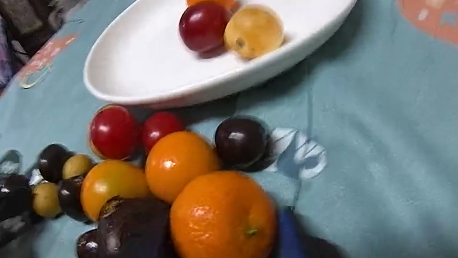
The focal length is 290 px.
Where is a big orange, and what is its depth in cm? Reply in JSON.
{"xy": [223, 223], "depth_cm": 10.0}
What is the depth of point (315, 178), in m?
0.130
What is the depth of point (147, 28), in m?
0.301
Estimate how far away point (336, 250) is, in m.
0.088
